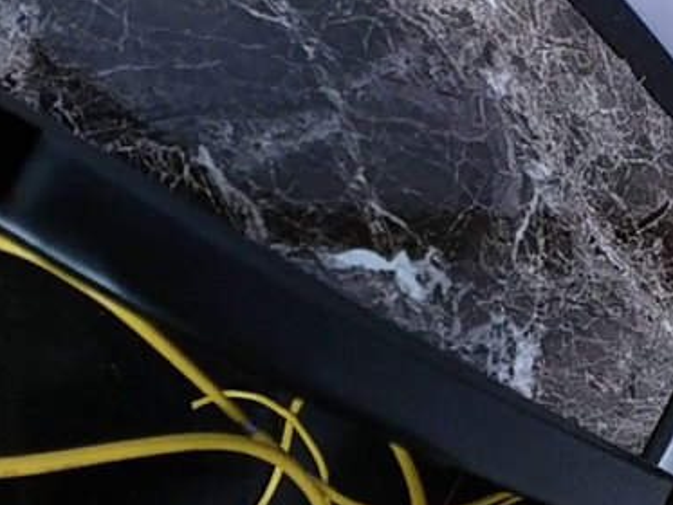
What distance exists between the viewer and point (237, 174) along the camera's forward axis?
12.7 centimetres

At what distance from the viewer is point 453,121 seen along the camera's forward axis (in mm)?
144

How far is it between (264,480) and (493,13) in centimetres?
12.5

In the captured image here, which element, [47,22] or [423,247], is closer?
[47,22]

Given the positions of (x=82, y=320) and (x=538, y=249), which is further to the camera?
(x=538, y=249)

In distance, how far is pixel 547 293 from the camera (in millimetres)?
157

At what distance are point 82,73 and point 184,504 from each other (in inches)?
3.59

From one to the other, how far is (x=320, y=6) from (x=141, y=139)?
49 millimetres

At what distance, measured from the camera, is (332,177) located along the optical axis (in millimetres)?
134

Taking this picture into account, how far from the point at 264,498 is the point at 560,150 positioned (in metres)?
0.114

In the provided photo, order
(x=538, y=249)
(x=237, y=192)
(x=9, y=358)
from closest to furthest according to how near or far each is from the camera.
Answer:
(x=9, y=358) < (x=237, y=192) < (x=538, y=249)

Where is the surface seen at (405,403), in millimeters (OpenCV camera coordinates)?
(7, 14, 58)

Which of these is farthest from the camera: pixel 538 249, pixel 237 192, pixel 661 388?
pixel 661 388

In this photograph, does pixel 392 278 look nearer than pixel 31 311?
No

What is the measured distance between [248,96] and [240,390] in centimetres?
6.1

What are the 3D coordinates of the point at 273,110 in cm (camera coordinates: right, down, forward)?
(-1.3, -3.0, 12.9)

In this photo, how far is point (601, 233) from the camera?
0.163 metres

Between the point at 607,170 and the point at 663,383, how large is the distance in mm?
72

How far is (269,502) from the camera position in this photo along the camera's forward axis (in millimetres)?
126

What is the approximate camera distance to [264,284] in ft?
0.178

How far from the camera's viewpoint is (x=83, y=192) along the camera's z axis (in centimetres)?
5.1

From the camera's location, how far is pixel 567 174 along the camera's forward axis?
0.516 ft

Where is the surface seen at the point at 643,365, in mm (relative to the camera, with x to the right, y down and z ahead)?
(94, 35, 173)
